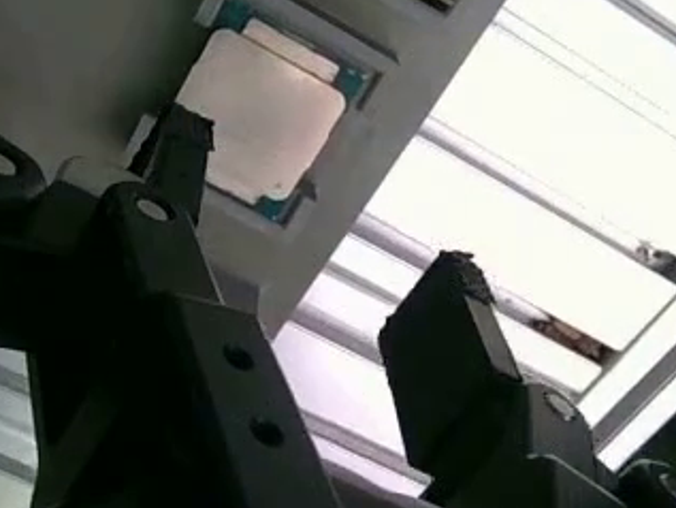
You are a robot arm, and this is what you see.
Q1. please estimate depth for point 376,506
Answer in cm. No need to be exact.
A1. 9cm

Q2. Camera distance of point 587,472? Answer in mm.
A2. 116mm

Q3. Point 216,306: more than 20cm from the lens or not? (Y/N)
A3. N

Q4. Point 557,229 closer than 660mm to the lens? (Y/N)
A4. Y

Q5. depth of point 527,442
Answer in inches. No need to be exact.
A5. 4in

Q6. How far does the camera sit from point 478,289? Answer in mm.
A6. 150mm

